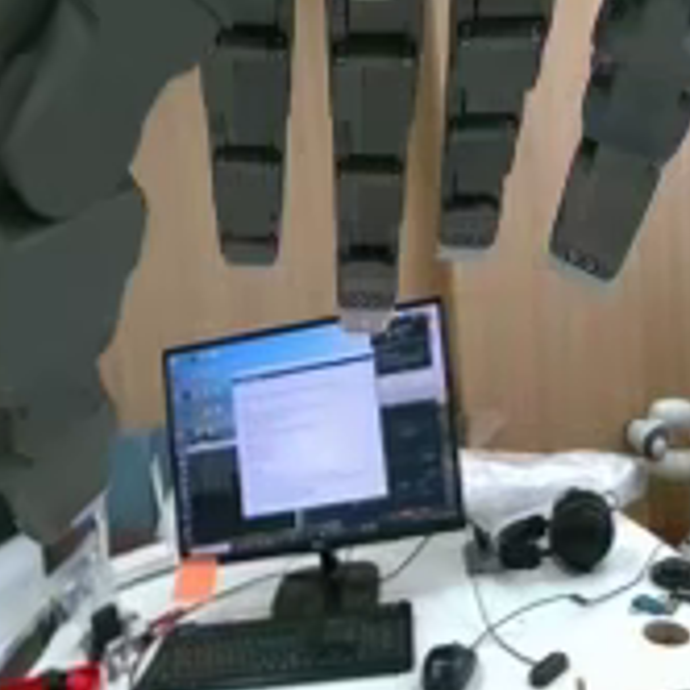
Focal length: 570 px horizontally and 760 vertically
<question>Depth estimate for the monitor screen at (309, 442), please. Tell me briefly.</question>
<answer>The depth of the monitor screen at (309, 442) is 106.4 cm.</answer>
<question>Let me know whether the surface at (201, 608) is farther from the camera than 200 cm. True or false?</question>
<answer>false</answer>
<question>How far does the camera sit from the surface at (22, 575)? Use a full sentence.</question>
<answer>The camera is separated from the surface at (22, 575) by 120.1 cm.</answer>
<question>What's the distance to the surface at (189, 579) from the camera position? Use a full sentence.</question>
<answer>Relative to the camera, the surface at (189, 579) sits at a depth of 104.3 cm.</answer>
